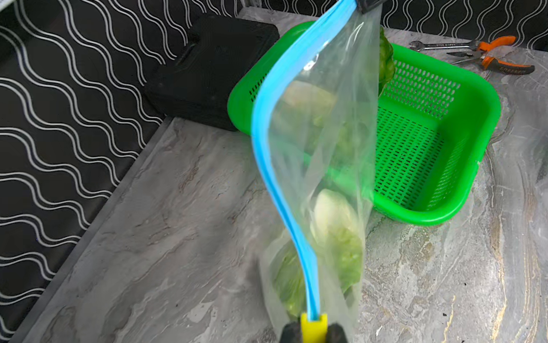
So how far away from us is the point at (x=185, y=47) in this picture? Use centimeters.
Maybe 64.4 centimeters.
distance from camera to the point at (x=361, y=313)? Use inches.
Looks like 14.5 inches.
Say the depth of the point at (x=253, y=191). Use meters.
It's about 0.494 meters away.
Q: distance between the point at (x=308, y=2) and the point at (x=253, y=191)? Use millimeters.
About 523 millimeters, straight-line.
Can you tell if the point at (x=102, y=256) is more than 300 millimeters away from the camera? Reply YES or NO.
YES.
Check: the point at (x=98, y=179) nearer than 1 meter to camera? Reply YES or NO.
YES.
